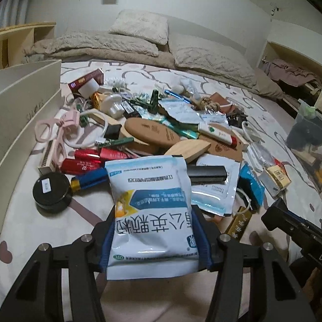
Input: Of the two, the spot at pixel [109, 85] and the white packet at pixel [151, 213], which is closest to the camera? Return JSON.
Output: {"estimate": "white packet at pixel [151, 213]"}
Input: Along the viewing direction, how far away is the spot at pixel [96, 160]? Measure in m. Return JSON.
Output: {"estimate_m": 0.191}
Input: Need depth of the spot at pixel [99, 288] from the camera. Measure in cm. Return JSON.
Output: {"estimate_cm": 9.1}
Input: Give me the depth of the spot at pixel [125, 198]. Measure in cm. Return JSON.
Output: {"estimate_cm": 9.9}
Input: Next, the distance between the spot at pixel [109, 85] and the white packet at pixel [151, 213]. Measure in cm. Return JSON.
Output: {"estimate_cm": 37.2}
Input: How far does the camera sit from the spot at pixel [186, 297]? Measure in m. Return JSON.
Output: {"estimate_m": 0.100}
